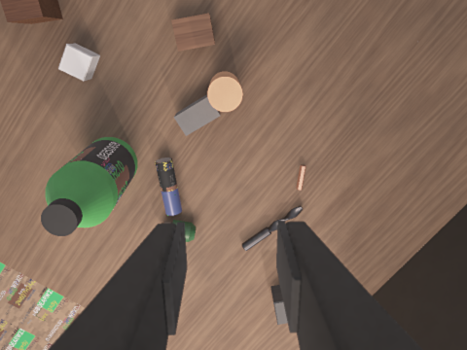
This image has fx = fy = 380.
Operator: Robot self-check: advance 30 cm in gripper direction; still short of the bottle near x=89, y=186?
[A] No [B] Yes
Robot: [A] No
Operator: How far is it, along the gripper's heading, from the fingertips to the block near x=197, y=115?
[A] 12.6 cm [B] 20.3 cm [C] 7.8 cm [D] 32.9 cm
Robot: [D] 32.9 cm
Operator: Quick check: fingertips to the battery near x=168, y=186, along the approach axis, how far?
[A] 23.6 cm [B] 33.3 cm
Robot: [B] 33.3 cm
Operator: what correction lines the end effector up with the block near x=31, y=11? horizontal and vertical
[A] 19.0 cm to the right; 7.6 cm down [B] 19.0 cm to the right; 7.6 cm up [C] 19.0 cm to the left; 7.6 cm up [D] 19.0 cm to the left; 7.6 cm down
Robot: [C] 19.0 cm to the left; 7.6 cm up
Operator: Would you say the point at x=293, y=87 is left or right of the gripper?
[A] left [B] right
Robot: [B] right
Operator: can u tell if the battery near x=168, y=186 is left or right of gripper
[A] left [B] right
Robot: [A] left
